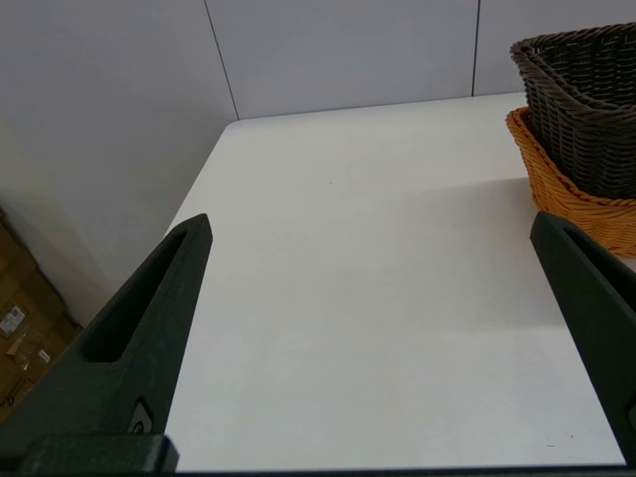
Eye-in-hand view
farther target (the spot at (212, 447), the spot at (283, 99))	The spot at (283, 99)
the spot at (523, 127) camera depth	41.2 cm
depth of the spot at (503, 456)	26.6 cm
distance from camera to the spot at (348, 176)	54.9 cm
